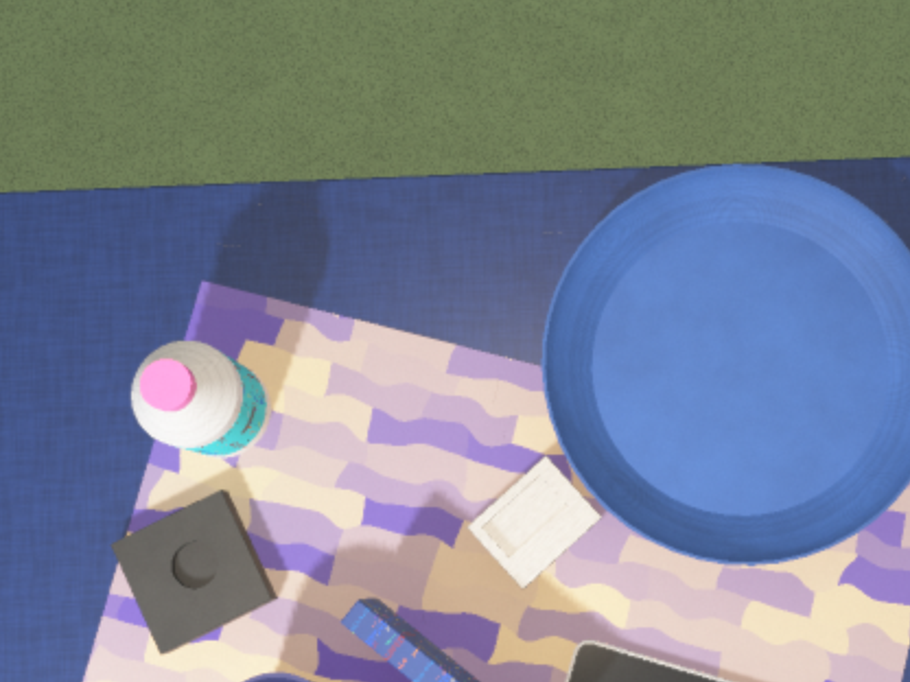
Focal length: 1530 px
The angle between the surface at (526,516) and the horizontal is 0°.
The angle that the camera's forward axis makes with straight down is 10°.
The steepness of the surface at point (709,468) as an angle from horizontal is 0°.
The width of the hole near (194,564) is 3 cm.
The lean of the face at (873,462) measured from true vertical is 56°.
